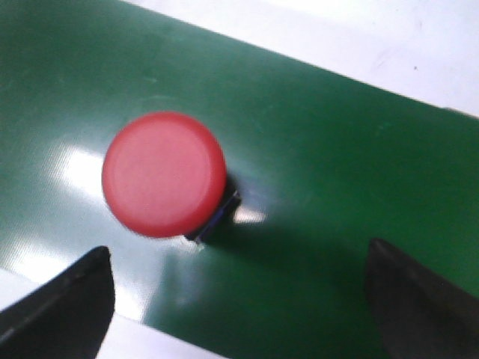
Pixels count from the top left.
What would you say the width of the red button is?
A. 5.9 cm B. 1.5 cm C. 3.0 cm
C.
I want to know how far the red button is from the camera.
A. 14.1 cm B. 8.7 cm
B.
